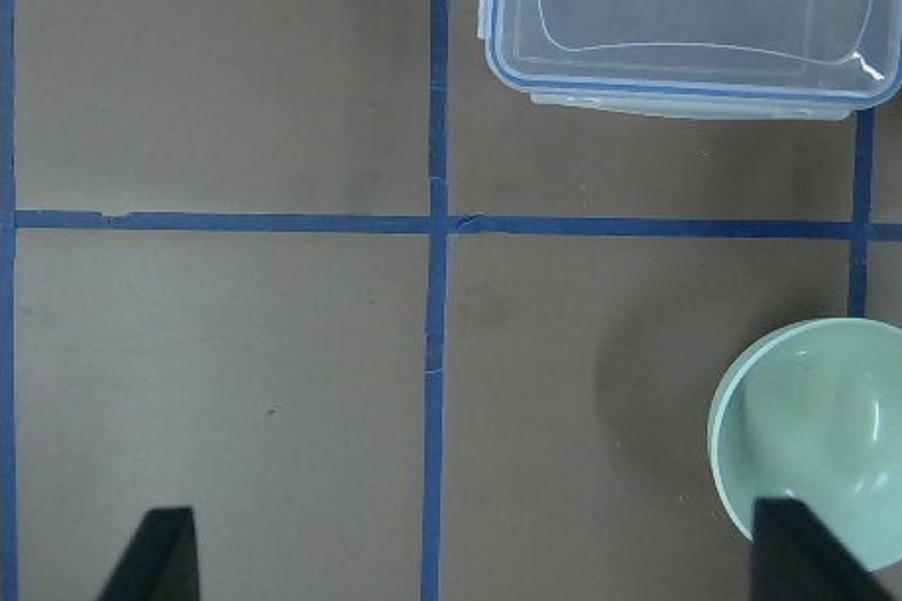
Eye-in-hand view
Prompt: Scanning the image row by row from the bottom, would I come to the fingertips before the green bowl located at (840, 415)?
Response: yes

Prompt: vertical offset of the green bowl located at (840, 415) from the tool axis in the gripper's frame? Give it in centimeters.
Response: down 10.0

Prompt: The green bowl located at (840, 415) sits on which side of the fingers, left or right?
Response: right

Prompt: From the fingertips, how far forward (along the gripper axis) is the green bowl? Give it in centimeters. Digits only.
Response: 34.7

